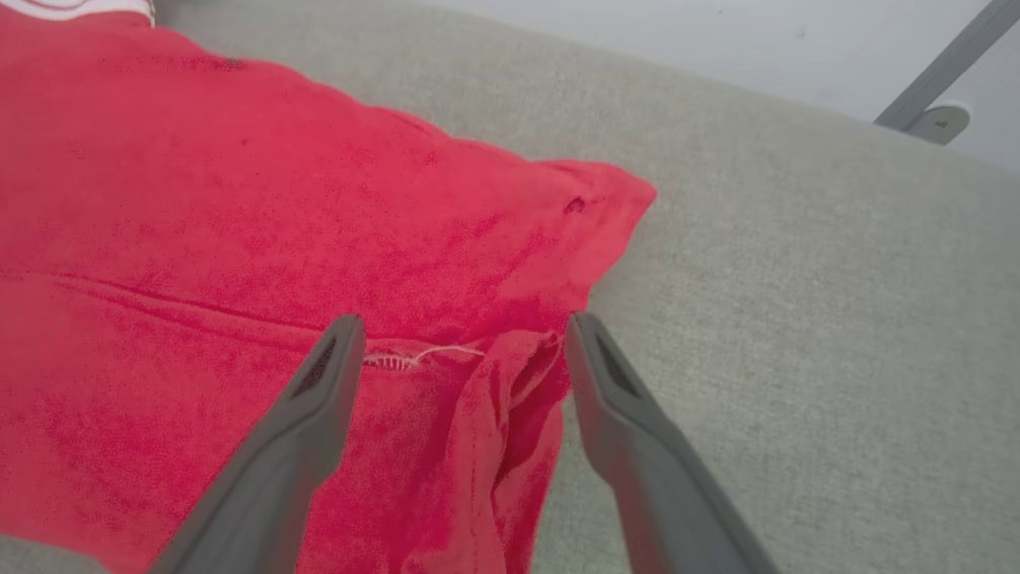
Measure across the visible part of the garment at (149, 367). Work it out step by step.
Actual size ≈ 21.6 cm
Endpoints: (89, 553), (250, 60)
Size in the image = √((250 − 89)² + (553 − 60)²) = 519 px
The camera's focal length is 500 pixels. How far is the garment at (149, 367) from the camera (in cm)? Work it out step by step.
Distance = focal length × actual size ÷ size in the image = 500 × 21.6 ÷ 519 = 20.8 cm
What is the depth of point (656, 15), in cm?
42.5
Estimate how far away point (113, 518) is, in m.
0.152
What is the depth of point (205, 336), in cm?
18.6
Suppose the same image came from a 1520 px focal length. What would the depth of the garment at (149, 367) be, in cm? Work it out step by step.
Distance = focal length × actual size ÷ size in the image = 1520 × 21.6 ÷ 519 = 63.3 cm
